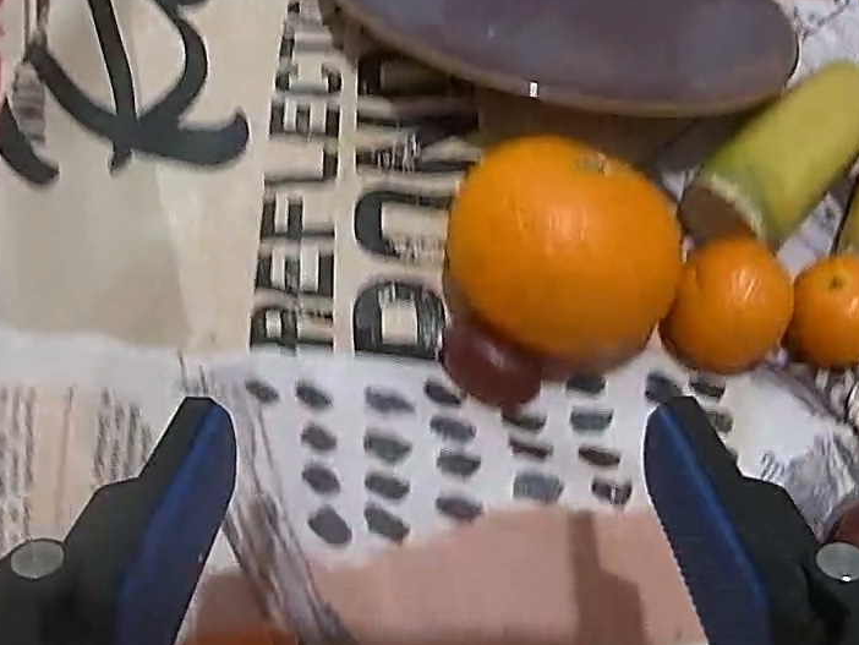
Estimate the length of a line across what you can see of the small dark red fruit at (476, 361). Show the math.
Real size ~ 2.9 cm
Opposite edges: (441, 341), (535, 395)
Size in pixels = sqrt((535 - 441)**2 + (395 - 341)**2) = 108 px
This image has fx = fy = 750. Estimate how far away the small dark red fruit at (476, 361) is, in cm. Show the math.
Distance = focal length * real size / size in pixels = 750 * 2.9 / 108 = 20.1 cm
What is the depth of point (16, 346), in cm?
17.8
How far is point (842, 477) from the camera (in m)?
0.182
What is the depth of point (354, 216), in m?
0.226
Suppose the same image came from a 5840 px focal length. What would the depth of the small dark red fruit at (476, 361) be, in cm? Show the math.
Distance = focal length * real size / size in pixels = 5840 * 2.9 / 108 = 156.8 cm
